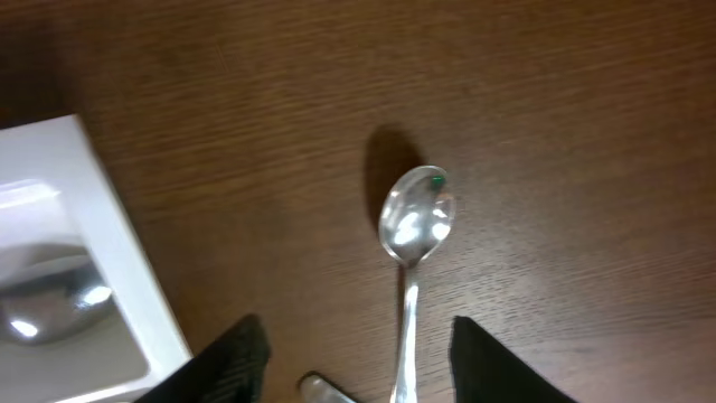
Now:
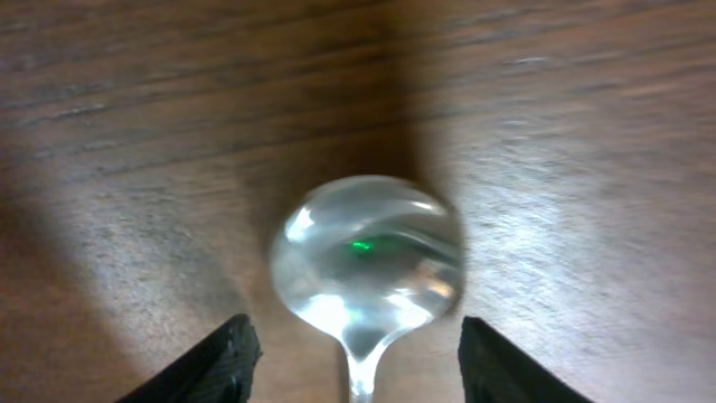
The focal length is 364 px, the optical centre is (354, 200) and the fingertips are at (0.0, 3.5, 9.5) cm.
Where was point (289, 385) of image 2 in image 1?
[373, 300]
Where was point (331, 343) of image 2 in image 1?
[397, 266]
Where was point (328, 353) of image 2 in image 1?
[394, 273]
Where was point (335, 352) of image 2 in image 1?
[398, 272]
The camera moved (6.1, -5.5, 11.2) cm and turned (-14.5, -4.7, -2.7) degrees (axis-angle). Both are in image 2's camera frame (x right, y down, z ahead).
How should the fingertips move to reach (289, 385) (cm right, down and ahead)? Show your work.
Same point in image 1: (373, 300)
Lens distortion: small
Without the rotation = (373, 300) rotated by (14.5, 4.7, 2.7) degrees = (400, 207)
Parallax in y = 207 − 385 = -178 px
Pixels from centre = 207 − 200 = 7 px
Depth = (focal length × move down − pixels from centre × move ahead) / parallax = (364 × (-5.5) − 7 × 11.2) / (-178) = (-2002 − 78.4) / (-178) = -2080.4 / (-178) = 11.7 cm
Right of the camera = (x − centre x) × depth / focal length = (289 − 354) × 11.7 / 364 = -2.1 cm
Down from the camera = (y − centre y) × depth / focal length = (385 − 200) × 11.7 / 364 = 5.9 cm
From the fingertips = (right, down, depth) − fingertips = (-2.1, 5.9, 11.7) − (0.0, 3.5, 9.5) = (-2.1, 2.4, 2.2) cm
Would closing now pinch that exact spot? no
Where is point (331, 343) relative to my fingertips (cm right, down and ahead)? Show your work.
Same point in image 1: (397, 266)
Lens distortion: small
Without the rotation = (397, 266) rotated by (14.5, 4.7, 2.7) degrees = (426, 176)
Parallax in y = 176 − 343 = -167 px
Pixels from centre = 176 − 200 = -24 px
Depth = (focal length × move down − pixels from centre × move ahead) / parallax = (364 × (-5.5) − (-24) × 11.2) / (-167) = (-2002 − (-268.8)) / (-167) = -1733.2 / (-167) = 10.4 cm
Right of the camera = (x − centre x) × depth / focal length = (331 − 354) × 10.4 / 364 = -0.7 cm
Down from the camera = (y − centre y) × depth / focal length = (343 − 200) × 10.4 / 364 = 4.1 cm
From the fingertips = (right, down, depth) − fingertips = (-0.7, 4.1, 10.4) − (0.0, 3.5, 9.5) = (-0.7, 0.6, 0.9) cm
Would closing now pinch that exact spot? maybe
